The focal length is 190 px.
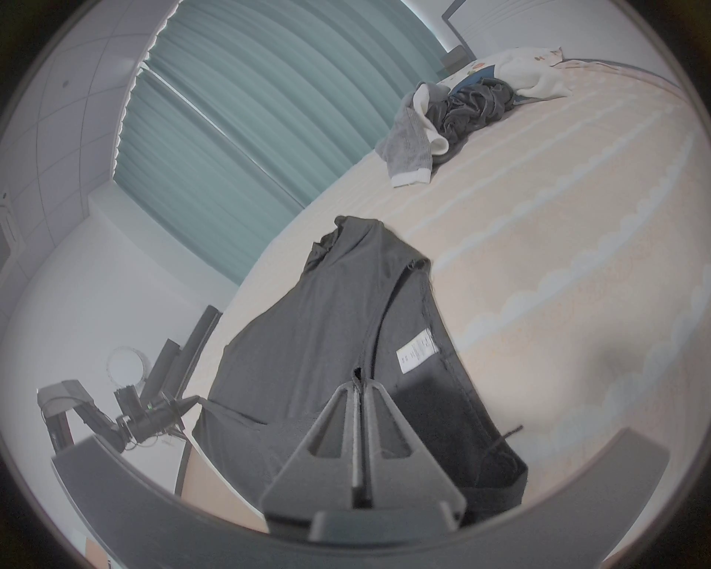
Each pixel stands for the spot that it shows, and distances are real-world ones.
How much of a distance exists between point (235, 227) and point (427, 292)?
2283 mm

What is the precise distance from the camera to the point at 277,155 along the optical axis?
136.7 cm

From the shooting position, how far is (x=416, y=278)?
17.4 cm

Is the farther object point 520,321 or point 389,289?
point 389,289

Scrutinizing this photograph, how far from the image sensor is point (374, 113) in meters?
1.13

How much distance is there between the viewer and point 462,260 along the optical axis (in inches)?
6.01

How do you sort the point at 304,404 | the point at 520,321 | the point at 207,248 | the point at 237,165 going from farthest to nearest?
the point at 207,248 → the point at 237,165 → the point at 304,404 → the point at 520,321

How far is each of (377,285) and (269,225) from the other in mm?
1968

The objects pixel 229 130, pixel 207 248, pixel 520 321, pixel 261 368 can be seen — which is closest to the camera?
pixel 520 321

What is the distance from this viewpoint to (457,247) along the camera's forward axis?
0.17 meters

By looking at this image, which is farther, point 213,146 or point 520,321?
point 213,146

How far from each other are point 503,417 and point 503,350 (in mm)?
38

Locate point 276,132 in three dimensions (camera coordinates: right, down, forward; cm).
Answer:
(-63.2, -122.5, 123.0)

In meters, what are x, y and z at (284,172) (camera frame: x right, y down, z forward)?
(-0.610, -0.971, 1.471)

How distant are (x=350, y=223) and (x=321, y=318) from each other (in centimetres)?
20.9

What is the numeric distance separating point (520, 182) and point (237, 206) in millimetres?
2184

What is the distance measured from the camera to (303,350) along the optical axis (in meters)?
0.23

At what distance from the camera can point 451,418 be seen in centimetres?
8.7

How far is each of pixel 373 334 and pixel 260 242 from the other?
2.18 metres

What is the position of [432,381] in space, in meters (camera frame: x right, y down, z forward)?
(0.050, 0.062, 0.110)

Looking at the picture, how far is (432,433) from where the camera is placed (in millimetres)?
88

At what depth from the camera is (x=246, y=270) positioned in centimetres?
231.9

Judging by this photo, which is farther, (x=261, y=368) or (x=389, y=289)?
(x=261, y=368)
